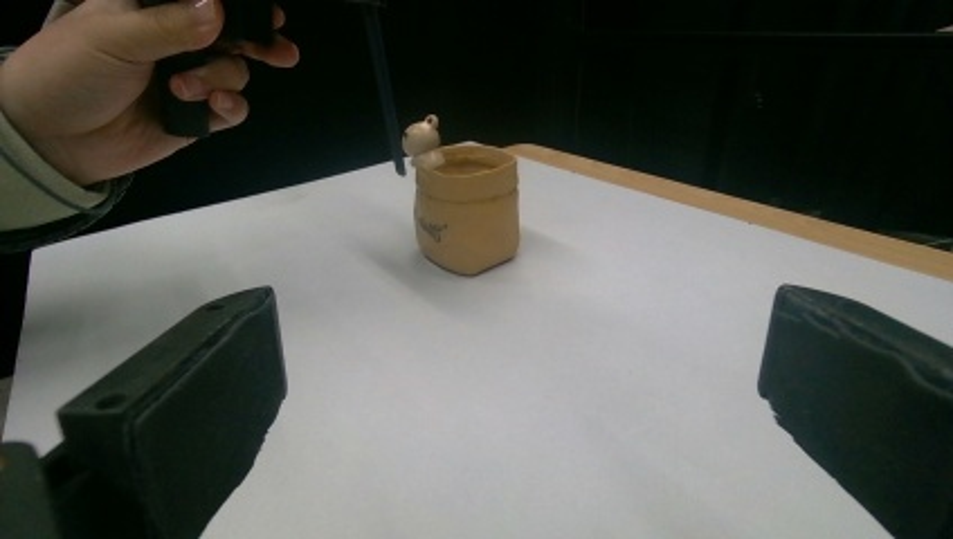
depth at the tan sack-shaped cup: 12.9 inches.
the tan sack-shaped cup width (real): 3.0 inches.
